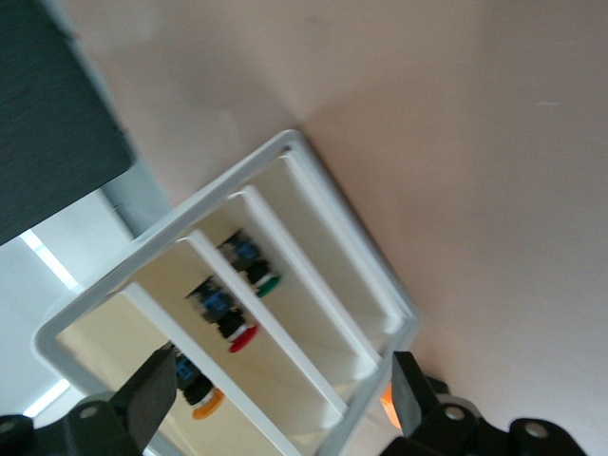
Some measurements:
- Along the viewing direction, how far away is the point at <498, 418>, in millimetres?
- 494 mm
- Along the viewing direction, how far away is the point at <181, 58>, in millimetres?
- 448 mm
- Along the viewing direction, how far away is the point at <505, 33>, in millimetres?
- 225 mm
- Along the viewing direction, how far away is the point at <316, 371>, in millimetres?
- 372 mm
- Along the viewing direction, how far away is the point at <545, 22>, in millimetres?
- 210 mm
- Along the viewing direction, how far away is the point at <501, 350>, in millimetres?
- 405 mm
